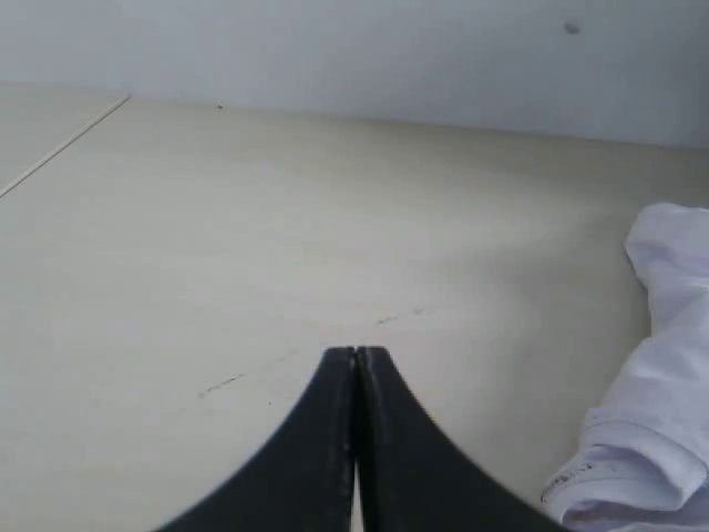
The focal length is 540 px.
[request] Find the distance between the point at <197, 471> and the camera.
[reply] 291mm
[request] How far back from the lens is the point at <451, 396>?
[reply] 337mm
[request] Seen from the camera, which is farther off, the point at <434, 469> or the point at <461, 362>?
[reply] The point at <461, 362>
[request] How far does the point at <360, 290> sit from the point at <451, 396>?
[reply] 111mm
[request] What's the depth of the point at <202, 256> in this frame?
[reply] 441mm
